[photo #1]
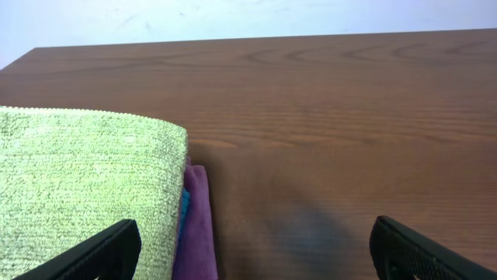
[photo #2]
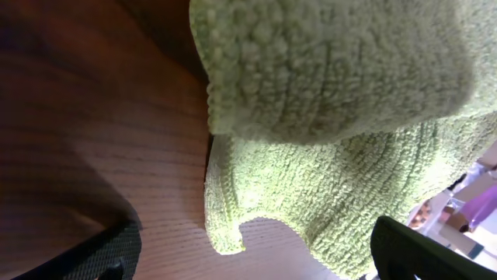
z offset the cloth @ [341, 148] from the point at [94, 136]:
44 mm
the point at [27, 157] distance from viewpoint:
64 mm
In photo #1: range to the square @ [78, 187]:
166 mm
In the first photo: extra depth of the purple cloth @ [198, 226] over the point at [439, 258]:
161 mm
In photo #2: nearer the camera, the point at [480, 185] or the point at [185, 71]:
The point at [185, 71]
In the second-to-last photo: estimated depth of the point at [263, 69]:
472 mm
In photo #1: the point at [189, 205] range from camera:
235 mm
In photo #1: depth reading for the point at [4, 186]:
159 mm
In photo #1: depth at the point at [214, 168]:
302 mm
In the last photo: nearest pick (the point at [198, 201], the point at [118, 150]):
The point at [118, 150]
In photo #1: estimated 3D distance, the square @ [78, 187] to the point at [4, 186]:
43 mm
